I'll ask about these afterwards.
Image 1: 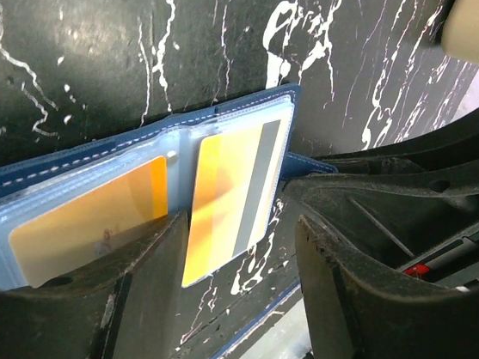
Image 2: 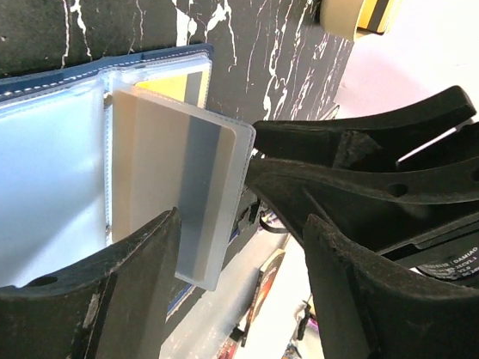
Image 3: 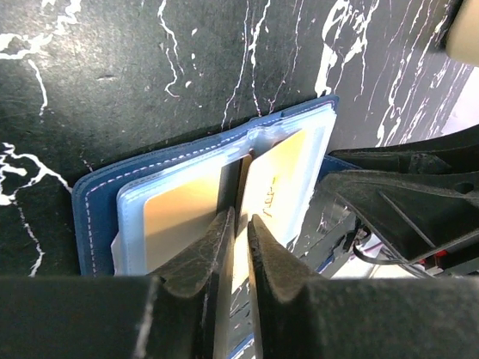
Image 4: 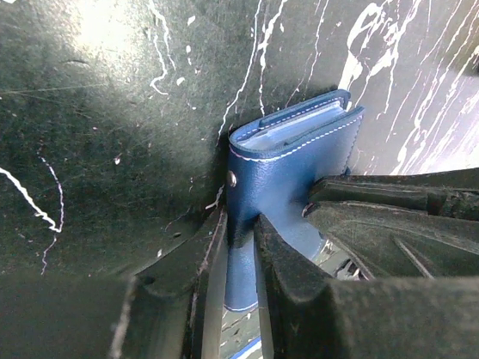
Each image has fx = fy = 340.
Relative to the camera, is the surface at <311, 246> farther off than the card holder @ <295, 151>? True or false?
true
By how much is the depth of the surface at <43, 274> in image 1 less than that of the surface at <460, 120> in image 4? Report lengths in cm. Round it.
27
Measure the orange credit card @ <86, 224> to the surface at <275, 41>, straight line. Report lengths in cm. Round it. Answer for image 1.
10
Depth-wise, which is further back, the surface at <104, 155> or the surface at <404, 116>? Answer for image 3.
surface at <404, 116>
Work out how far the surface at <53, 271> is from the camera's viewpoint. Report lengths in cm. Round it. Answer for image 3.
11
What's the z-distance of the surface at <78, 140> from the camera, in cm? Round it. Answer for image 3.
9
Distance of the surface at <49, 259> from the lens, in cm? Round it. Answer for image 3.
11
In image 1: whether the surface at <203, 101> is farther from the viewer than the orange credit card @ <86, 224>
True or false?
true
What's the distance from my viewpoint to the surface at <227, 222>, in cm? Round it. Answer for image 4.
14
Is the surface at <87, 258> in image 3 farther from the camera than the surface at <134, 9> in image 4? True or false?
true
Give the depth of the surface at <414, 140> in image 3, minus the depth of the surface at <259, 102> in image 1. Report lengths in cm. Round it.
32
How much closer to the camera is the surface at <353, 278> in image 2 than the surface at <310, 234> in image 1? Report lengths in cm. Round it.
3
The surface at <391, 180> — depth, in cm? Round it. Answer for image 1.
17
